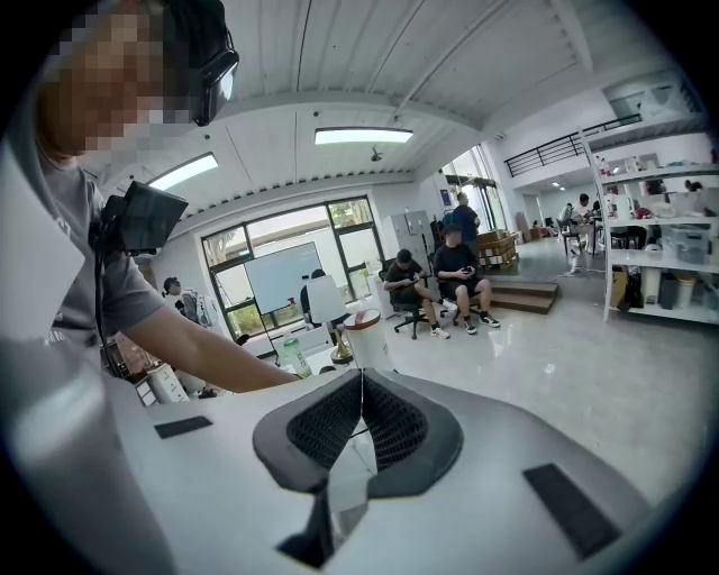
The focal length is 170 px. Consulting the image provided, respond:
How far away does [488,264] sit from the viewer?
3071 mm

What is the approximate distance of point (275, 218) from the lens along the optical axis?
3.000m

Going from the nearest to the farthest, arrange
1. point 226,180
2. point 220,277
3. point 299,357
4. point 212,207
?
point 299,357, point 226,180, point 212,207, point 220,277

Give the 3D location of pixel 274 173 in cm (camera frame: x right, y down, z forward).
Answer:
(-132.2, -173.0, 218.3)

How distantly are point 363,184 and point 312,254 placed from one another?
181.2 centimetres

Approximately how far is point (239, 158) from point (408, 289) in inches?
108.39

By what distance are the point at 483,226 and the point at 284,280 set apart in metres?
5.538

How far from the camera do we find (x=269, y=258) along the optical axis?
8.142 ft

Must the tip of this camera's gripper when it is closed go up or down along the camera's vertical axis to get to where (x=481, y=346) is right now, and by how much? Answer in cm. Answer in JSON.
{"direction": "down", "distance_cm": 61.1}

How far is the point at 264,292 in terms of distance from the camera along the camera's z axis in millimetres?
2479

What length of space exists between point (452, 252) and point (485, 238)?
1782 millimetres

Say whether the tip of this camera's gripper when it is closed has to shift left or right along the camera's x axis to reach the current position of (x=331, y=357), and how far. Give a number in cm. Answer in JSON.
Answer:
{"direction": "left", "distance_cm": 12.7}

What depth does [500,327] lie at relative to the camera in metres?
1.715

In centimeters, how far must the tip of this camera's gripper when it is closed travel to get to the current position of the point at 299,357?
62.4

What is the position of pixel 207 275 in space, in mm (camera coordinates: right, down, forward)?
(-2834, -185, 2524)

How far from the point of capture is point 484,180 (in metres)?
4.790

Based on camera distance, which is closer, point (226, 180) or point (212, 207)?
point (226, 180)

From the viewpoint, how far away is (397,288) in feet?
7.511

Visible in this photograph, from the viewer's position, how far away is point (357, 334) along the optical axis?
20.30 inches

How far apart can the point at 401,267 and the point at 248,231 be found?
2.867 m

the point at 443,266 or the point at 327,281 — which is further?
the point at 443,266

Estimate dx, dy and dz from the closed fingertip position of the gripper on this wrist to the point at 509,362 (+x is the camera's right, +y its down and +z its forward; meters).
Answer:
(1.381, 0.654, 1.092)

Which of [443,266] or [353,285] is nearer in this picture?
[443,266]

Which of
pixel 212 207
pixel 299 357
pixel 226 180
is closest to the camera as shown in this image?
pixel 299 357

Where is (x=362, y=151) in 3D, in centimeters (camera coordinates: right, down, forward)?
(2.7, -214.6, 230.0)

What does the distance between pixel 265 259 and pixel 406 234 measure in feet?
8.177

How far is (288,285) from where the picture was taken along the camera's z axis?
261.1 cm
